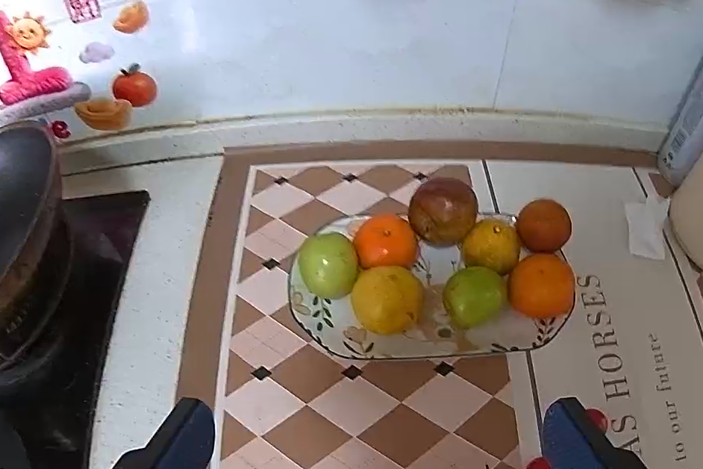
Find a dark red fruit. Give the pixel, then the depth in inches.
443,210, 16.5 inches
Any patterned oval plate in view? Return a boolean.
true
